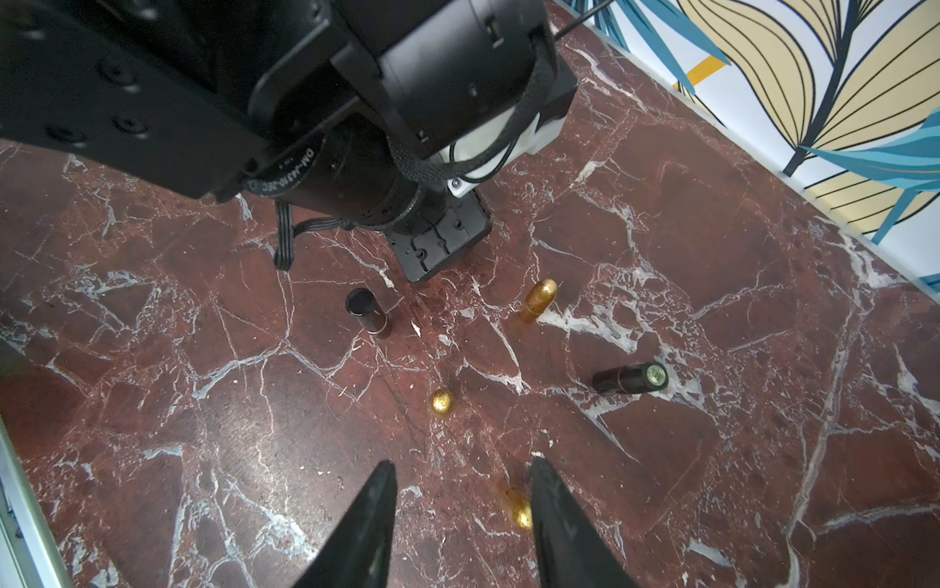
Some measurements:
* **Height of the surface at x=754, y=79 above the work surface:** 3.6 cm
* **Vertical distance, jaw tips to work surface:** 19.3 cm
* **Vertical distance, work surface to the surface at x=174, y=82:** 23.8 cm
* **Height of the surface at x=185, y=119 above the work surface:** 22.9 cm
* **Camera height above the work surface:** 30.0 cm
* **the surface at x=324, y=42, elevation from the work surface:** 23.2 cm
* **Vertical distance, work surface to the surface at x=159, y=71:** 24.1 cm
